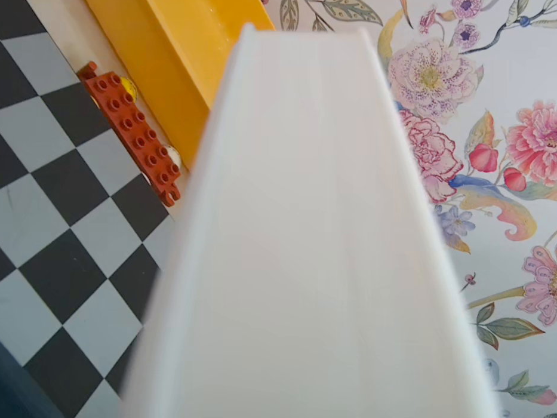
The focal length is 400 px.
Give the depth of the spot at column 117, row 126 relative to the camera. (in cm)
29.6 cm
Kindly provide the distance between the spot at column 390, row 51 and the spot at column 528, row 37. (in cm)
18.0 cm
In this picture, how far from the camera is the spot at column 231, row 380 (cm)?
6.7 cm
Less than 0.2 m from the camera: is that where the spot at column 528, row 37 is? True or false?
false
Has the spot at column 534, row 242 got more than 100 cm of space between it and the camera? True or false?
false
